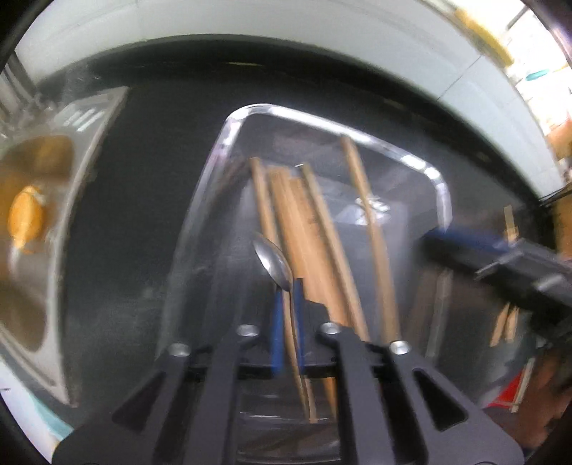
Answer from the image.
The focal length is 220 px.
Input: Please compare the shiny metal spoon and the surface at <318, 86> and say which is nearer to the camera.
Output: shiny metal spoon
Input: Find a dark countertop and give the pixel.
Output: <150, 179>
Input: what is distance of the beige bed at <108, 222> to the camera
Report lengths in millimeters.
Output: no beige bed in this image
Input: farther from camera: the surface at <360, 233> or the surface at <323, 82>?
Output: surface at <323, 82>
